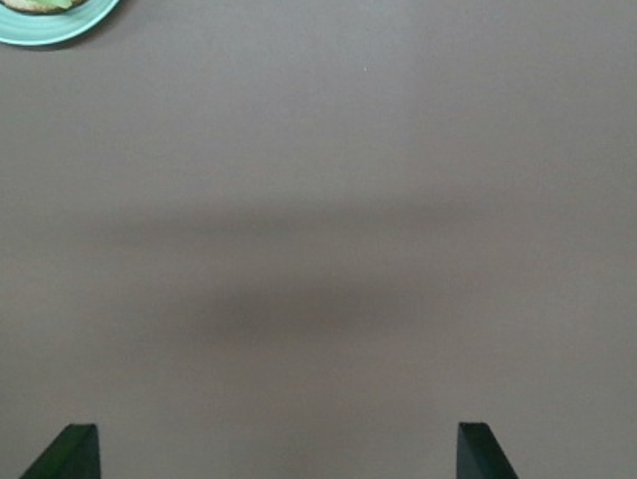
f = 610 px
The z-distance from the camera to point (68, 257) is 57.8 centimeters.
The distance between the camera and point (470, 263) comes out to 59.2 centimeters.
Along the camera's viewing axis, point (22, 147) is 55.1 centimeters out.
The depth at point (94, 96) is 54.1 centimeters.
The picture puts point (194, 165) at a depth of 55.9 centimeters.
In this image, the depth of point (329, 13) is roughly 52.9 centimeters.
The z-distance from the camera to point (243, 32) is 53.1 centimeters.
